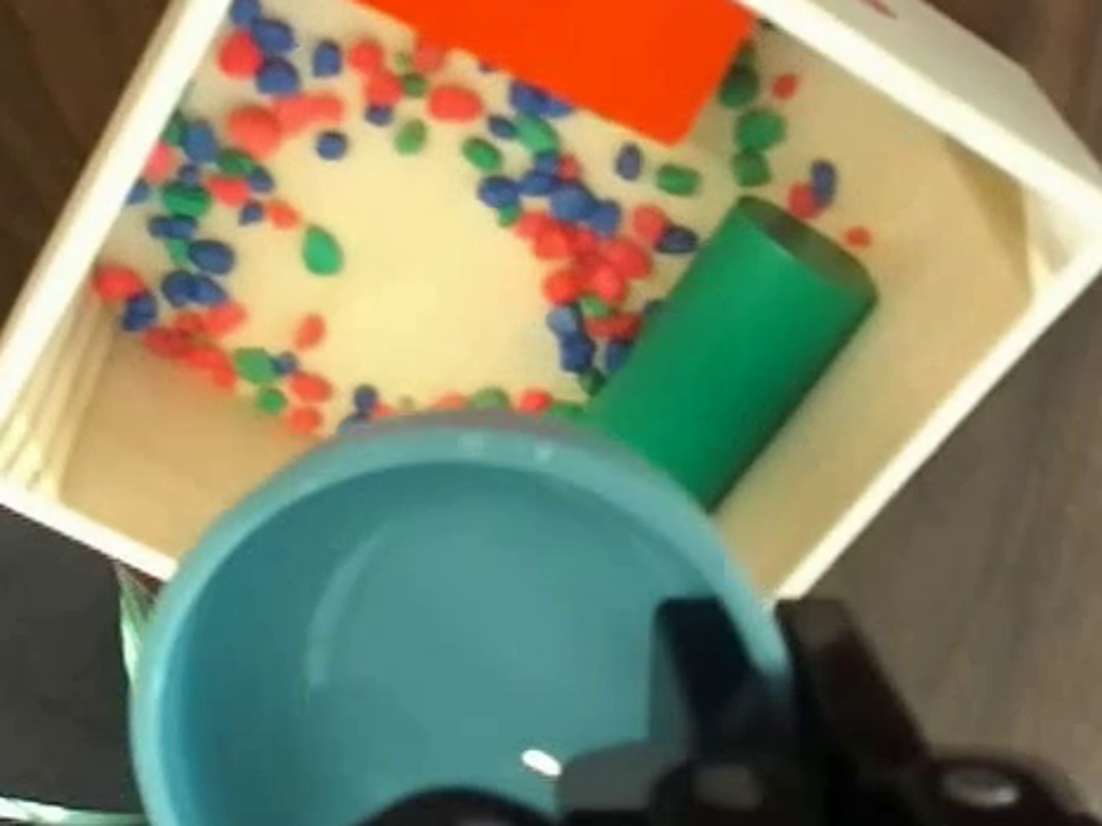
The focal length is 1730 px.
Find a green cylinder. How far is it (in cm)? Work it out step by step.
Location: (753, 324)
Endpoints: (666, 299), (802, 402)
Size in the image = √((802 − 666)² + (402 − 299)²) = 171 px
Actual size ≈ 3.0 cm
Depth = focal length × actual size / size in the image = 1730 × 3.0 / 171 = 30.4 cm
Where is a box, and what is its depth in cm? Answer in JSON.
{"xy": [102, 442], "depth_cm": 29.9}
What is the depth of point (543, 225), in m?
0.31
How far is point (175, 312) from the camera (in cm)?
32.5
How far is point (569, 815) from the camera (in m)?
0.13
